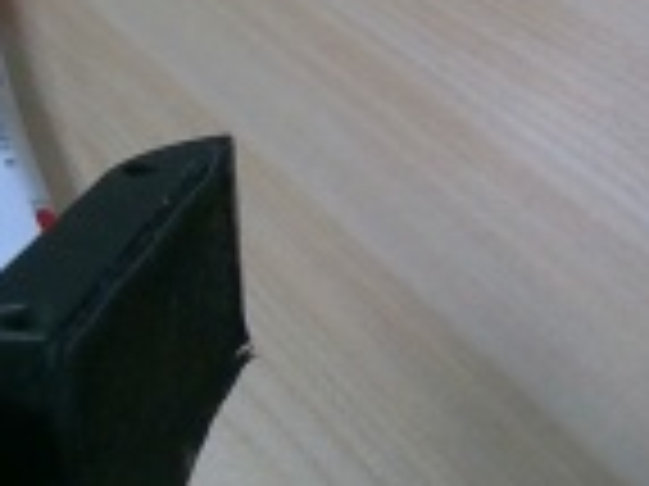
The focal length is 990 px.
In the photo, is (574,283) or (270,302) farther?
(270,302)

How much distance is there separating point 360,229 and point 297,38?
1.96 inches

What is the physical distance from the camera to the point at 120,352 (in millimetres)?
77

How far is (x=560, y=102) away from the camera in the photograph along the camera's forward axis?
165 mm

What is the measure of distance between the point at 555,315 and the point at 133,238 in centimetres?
8.3

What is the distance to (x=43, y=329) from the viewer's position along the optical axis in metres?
0.069

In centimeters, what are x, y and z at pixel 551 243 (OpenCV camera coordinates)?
(3.6, 0.0, 15.3)

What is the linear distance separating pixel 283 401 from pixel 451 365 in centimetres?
2.7

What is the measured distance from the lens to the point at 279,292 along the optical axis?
16.9cm

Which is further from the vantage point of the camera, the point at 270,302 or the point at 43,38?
the point at 43,38

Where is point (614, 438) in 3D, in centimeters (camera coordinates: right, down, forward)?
(4.0, 2.7, 13.5)

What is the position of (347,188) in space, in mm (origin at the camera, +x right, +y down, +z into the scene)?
(4, -10, 174)

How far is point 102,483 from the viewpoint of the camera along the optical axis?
2.95 inches

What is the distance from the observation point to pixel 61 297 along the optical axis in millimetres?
73

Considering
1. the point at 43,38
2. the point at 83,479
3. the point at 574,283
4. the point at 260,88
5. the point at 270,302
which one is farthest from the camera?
the point at 43,38

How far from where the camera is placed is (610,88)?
0.162 m

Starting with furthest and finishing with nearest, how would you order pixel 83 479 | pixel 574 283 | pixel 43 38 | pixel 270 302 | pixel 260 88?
pixel 43 38
pixel 260 88
pixel 270 302
pixel 574 283
pixel 83 479

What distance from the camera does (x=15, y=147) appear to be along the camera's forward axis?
0.194 m

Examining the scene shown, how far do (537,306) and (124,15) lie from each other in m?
0.120

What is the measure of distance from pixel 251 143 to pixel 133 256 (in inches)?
4.35

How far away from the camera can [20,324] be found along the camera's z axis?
7.1 centimetres

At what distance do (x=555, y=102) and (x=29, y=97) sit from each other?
0.115 m

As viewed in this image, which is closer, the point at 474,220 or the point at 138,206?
the point at 138,206
